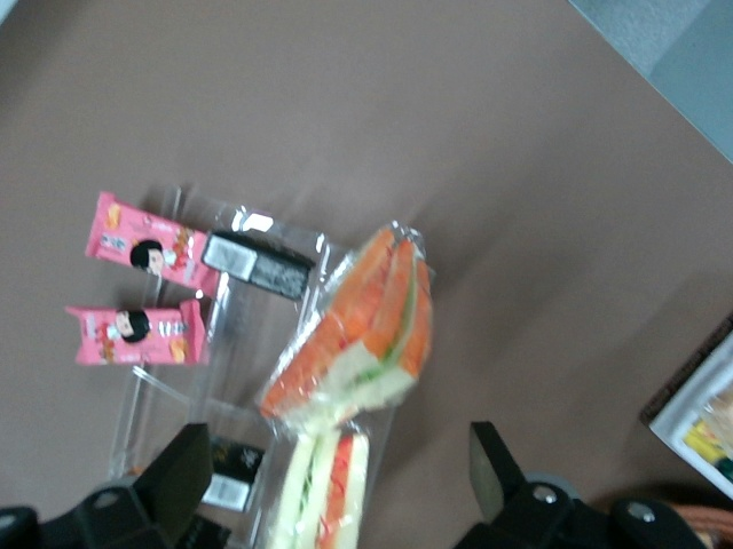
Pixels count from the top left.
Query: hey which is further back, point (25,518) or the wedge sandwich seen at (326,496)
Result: My answer is the wedge sandwich seen at (326,496).
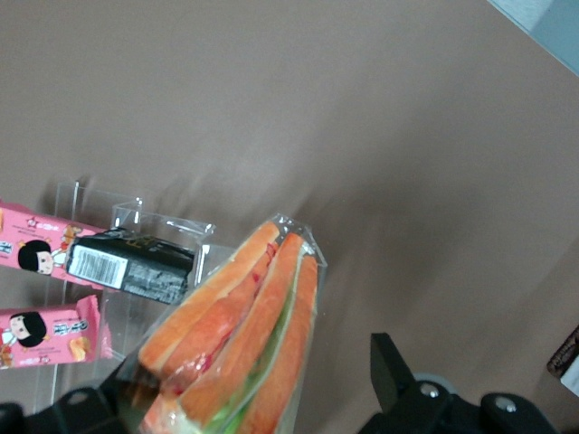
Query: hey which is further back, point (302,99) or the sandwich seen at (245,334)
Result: My answer is point (302,99).
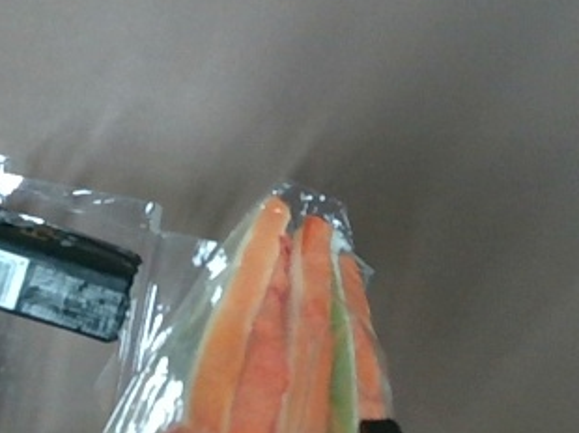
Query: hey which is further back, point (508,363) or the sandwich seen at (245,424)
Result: My answer is point (508,363).
